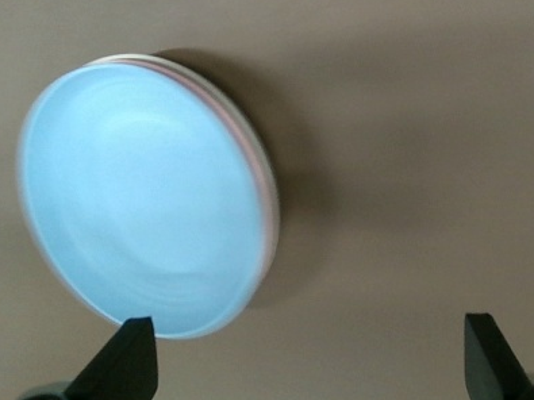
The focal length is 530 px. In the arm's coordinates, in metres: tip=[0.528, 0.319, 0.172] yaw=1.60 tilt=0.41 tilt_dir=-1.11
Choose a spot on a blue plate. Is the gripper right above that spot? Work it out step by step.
Blue plate: at (148, 193)
Going straight down, the gripper lands at: (431, 155)
Offset right in the picture ≈ -0.191 m
Offset up in the picture ≈ -0.038 m
Picture right, in the arm's axes = (cos(yaw), sin(yaw)) = (cos(1.60), sin(1.60)) = (-0.029, 1.000)
Picture up, in the arm's axes = (-sin(yaw), cos(yaw)) = (-1.000, -0.029)
Move = offset right × picture right + offset up × picture up = -0.191 × (-0.029, 1.000) + (-0.038) × (-1.000, -0.029) = (0.044, -0.190) m
New position = tip + move = (0.528, 0.319) + (0.044, -0.190) = (0.572, 0.129) m
Distance to move = √(0.044² + (-0.190)²) = 0.195 m
Lined up (within 0.02 m)? 0.195 ≥ 0.02, so no
